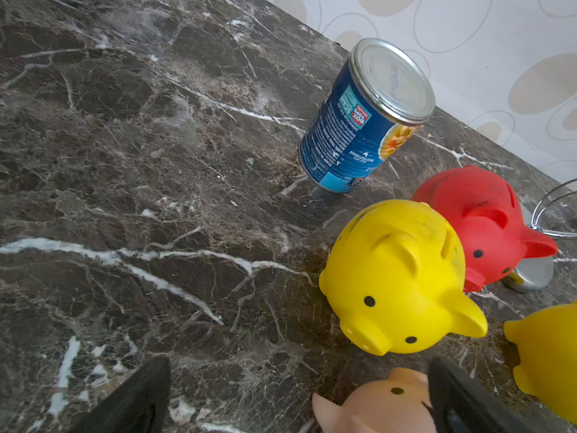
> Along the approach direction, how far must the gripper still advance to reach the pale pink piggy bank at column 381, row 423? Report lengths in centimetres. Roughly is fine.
2
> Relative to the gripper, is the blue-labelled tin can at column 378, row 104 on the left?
no
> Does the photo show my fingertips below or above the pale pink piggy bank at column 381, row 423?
above
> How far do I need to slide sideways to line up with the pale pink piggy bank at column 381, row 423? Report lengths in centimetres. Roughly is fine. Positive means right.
5
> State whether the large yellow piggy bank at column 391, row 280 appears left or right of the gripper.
right
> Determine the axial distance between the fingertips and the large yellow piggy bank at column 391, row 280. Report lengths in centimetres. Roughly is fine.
7
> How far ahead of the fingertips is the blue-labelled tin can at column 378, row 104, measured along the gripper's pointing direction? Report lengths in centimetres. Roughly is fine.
15
